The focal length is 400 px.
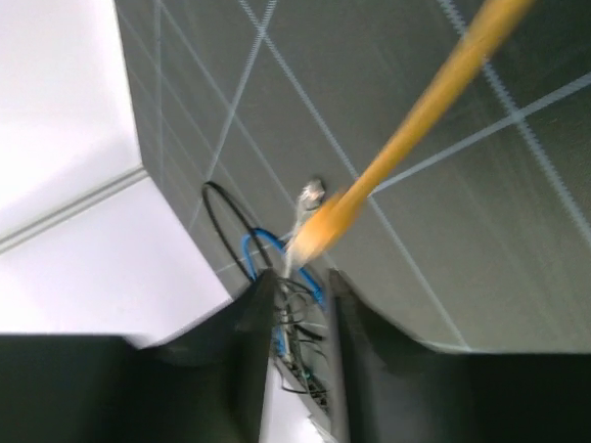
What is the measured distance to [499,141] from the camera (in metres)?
0.14

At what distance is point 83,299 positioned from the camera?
0.88 metres

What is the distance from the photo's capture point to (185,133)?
0.48 metres

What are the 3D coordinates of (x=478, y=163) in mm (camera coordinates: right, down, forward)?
(72, -23, 156)

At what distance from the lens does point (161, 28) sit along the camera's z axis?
35.8cm

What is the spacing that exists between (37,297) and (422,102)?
3.095 ft

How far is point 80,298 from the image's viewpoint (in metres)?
0.88

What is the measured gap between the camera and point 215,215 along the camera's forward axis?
59.9 centimetres

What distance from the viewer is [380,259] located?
26.2 cm

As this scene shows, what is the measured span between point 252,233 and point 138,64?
24.8 cm

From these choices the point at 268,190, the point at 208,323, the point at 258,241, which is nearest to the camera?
the point at 208,323

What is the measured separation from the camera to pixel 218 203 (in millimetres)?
540

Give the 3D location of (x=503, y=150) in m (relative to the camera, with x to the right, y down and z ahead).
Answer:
(0.076, -0.026, 0.143)

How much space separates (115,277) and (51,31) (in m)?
0.60

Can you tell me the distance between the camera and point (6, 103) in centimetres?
48.1

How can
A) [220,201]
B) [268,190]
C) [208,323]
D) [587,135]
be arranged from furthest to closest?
[220,201] → [268,190] → [587,135] → [208,323]

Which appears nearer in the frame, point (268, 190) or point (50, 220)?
point (268, 190)

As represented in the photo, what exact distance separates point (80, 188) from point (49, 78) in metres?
0.44

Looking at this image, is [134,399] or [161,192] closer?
[134,399]

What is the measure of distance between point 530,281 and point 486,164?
0.06 metres

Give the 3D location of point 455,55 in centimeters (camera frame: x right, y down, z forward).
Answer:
(5.5, -5.7, 13.6)

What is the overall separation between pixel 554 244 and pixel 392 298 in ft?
0.47

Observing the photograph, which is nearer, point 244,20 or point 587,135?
point 587,135
